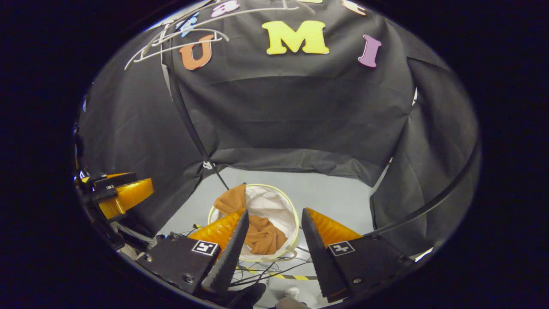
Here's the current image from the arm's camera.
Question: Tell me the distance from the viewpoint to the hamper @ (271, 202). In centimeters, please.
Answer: 60.5 centimeters

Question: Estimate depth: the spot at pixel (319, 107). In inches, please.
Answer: 30.3 inches

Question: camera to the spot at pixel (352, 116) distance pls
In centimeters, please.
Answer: 77.5 centimeters

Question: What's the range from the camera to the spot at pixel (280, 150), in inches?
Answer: 43.0 inches

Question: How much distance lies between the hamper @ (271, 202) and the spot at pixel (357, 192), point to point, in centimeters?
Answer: 80.6 centimeters

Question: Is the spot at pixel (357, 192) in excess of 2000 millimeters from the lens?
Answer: nope

